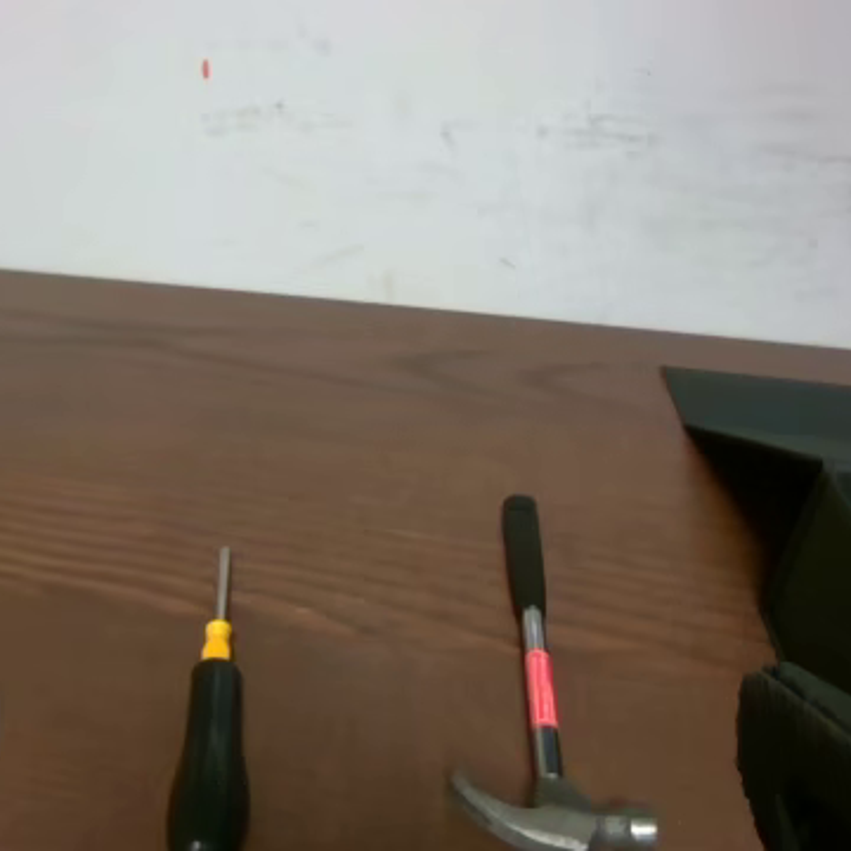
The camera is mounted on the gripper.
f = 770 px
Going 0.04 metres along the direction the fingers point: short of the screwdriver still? Yes.
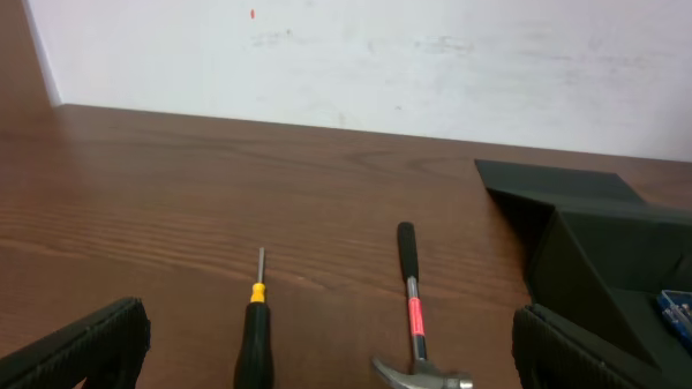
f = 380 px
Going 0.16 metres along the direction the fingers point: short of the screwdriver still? No.
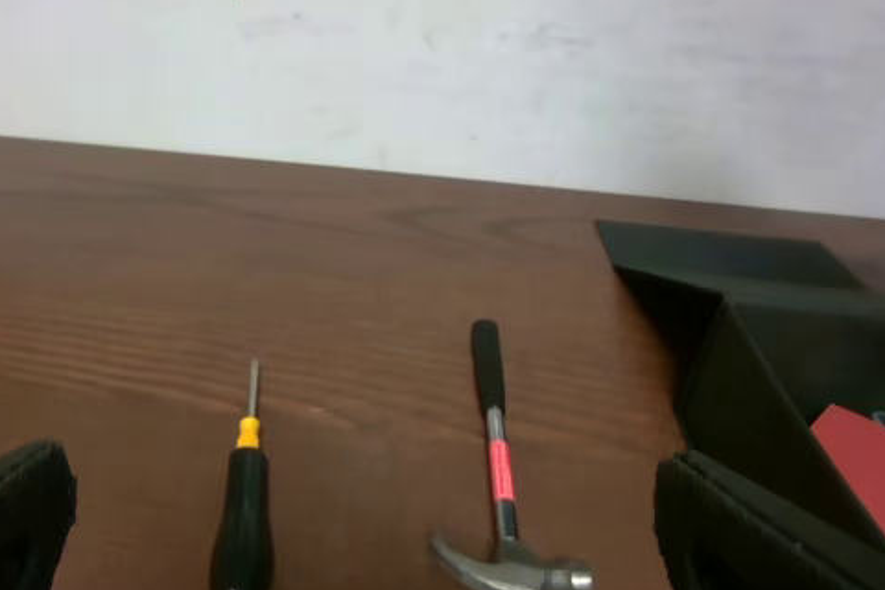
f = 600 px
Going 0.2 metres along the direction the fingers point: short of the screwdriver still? No.
